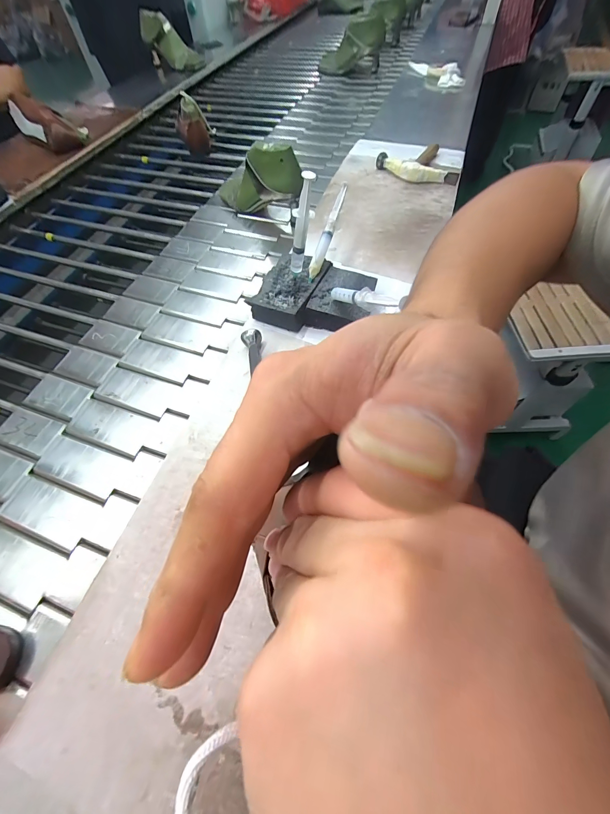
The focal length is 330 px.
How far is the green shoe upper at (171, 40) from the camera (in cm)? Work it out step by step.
Opposite edges: (139, 10), (197, 70)
Actual span ≈ 30.4 cm
Apparent span = √((197 − 139)² + (70 − 10)²) = 83 px
Depth = focal length × actual span / apparent span = 330 × 30.4 / 83 = 120.9 cm
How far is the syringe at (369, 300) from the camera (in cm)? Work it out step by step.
Opposite edges: (330, 293), (403, 307)
Actual span ≈ 9.0 cm
Apparent span = √((403 − 330)² + (307 − 293)²) = 74 px
Depth = focal length × actual span / apparent span = 330 × 9.0 / 74 = 40.1 cm
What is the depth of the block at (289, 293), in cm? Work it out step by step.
Opposite edges: (306, 256), (273, 326)
Actual span ≈ 11.6 cm
Apparent span = √((306 − 273)² + (326 − 256)²) = 77 px
Depth = focal length × actual span / apparent span = 330 × 11.6 / 77 = 49.7 cm
